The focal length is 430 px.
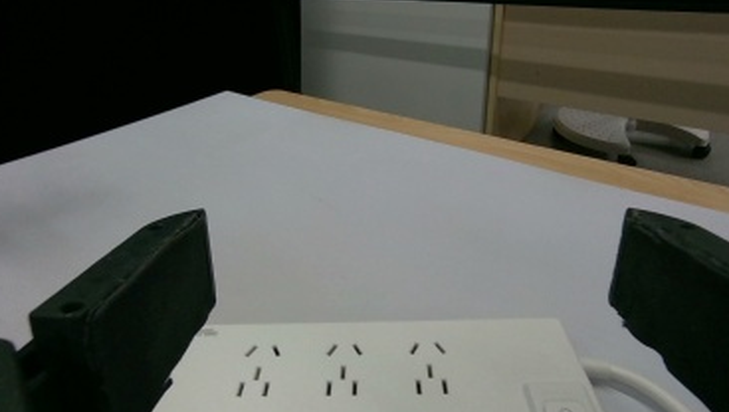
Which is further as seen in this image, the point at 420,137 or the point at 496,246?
the point at 420,137

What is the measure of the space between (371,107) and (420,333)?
5.421 ft

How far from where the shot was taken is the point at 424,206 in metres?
0.392

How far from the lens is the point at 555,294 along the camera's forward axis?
29.1 cm

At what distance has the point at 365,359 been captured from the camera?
22.6 cm

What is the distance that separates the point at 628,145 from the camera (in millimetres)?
1652

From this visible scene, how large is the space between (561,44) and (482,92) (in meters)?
0.300

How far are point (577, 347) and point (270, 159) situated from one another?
14.37 inches

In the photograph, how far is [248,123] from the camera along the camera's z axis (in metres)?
0.596

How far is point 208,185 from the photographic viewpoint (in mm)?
448

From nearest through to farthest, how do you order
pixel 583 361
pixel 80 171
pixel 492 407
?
1. pixel 492 407
2. pixel 583 361
3. pixel 80 171

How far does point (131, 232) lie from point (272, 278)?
152 millimetres

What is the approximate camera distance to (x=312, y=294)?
304 mm

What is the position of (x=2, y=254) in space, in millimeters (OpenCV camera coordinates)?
(-299, 40, 362)

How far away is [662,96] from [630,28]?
223 mm

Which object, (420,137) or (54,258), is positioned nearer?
(54,258)

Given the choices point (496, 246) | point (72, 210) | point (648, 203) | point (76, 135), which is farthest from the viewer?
point (76, 135)

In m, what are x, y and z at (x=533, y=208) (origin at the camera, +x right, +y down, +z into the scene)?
(0.151, 0.003, 0.381)

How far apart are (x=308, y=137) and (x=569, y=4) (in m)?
0.794

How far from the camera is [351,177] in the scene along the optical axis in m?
0.449

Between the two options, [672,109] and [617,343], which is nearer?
[617,343]

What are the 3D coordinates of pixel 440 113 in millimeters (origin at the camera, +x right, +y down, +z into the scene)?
(297, -359, 1661)

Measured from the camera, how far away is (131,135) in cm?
58.4
